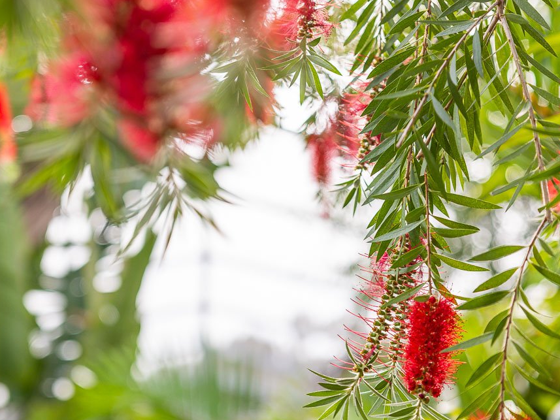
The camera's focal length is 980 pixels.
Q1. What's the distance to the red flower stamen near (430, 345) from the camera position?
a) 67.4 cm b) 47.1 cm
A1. a)

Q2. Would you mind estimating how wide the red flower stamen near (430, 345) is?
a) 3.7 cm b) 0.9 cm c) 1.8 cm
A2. a)

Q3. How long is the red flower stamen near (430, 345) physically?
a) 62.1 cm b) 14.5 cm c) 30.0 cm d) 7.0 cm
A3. d)

